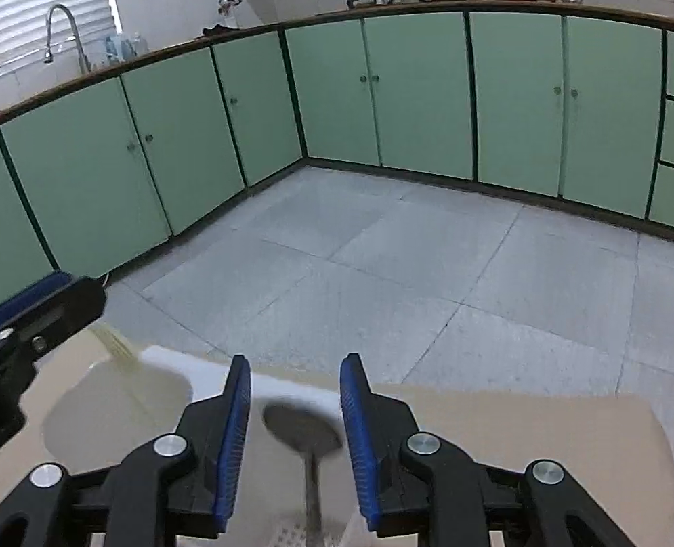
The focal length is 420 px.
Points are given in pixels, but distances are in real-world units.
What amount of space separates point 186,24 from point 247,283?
5.047 ft

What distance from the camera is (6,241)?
105.8 centimetres

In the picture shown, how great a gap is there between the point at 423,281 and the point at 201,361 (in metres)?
1.090

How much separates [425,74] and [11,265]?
1.687m

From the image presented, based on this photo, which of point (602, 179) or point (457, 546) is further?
point (602, 179)

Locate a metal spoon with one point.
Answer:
(303, 441)

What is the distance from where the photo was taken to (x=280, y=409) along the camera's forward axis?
0.541ft

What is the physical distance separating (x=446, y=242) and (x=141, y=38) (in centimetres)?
170.1

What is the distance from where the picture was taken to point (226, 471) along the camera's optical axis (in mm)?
78

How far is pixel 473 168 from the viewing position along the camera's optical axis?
5.242 feet

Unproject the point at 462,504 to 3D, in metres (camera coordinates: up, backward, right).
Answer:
(-0.042, -0.065, 0.024)

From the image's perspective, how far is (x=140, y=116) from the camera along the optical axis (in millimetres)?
1312

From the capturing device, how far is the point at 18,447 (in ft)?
0.884

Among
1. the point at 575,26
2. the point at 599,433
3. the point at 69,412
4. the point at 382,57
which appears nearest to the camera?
the point at 69,412

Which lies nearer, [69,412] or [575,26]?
[69,412]

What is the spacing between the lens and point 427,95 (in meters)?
1.536

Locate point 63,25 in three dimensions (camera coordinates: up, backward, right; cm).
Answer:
(111.3, -131.2, -119.5)

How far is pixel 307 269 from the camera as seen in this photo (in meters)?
1.368

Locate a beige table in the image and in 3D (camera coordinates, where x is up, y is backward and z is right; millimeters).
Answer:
(530, 447), at (-116, -242, 133)
